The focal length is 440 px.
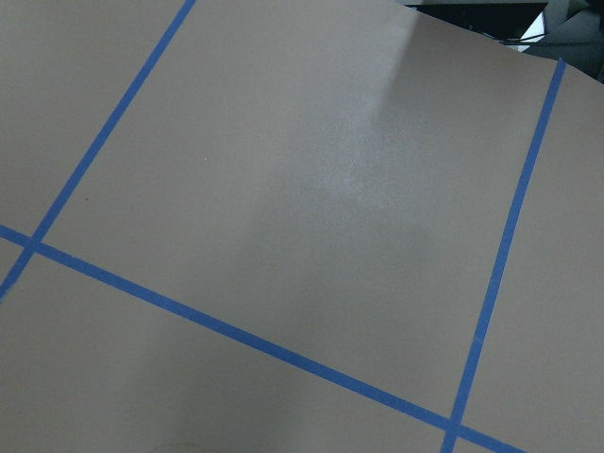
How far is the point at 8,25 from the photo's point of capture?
45.5 centimetres

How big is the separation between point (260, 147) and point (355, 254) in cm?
14.2

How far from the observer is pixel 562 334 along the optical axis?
0.406 m

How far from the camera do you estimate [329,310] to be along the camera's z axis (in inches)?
15.61

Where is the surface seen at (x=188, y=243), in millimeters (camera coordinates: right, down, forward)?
(-106, 17, 405)

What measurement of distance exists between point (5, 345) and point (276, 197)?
26.8 cm

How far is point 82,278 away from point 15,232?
0.253 feet

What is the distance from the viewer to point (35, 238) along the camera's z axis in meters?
0.396

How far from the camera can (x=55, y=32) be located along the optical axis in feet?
1.496

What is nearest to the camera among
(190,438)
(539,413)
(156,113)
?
(190,438)

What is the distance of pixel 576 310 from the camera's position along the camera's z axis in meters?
0.413

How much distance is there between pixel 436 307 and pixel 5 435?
0.381 metres

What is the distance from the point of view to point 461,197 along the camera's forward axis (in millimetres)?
437

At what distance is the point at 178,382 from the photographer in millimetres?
371

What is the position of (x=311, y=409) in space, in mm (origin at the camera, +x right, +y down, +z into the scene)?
(8, 158, 372)

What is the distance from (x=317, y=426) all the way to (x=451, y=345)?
0.139 m

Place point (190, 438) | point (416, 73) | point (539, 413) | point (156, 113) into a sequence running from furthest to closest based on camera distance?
point (416, 73) > point (156, 113) > point (539, 413) > point (190, 438)

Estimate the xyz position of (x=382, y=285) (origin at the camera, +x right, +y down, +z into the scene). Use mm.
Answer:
(75, 57, 407)

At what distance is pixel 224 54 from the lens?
1.522ft

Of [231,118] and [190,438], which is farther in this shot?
[231,118]

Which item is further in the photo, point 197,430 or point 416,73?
point 416,73

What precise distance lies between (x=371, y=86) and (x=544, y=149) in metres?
0.194

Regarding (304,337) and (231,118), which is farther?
(231,118)
